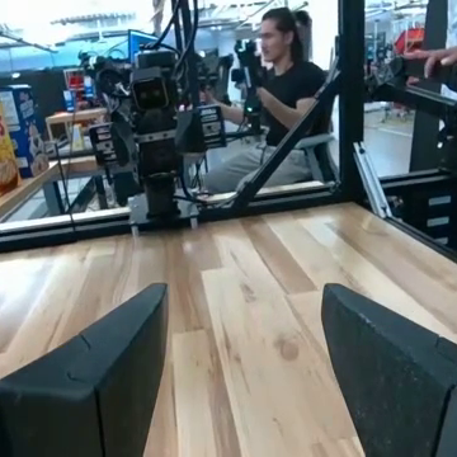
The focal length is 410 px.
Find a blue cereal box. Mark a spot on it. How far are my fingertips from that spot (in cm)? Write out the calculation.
Where the fingertips would meet: pixel (251, 304), depth ≈ 11.0 cm
Blue cereal box: pixel (17, 102), depth ≈ 55.1 cm
Ahead = object depth − fingertip depth = 55.1 − 11.0 = 44.1 cm
Right of the fingertips ≈ -27.5 cm
Down from the fingertips ≈ -19.5 cm
Distance = √(ahead² + right² + down²) = √(44.1² + (-27.5)² + (-19.5)²) = 55.5 cm
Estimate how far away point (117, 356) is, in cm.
6.7
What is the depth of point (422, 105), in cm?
82.1
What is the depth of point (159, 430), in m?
0.314
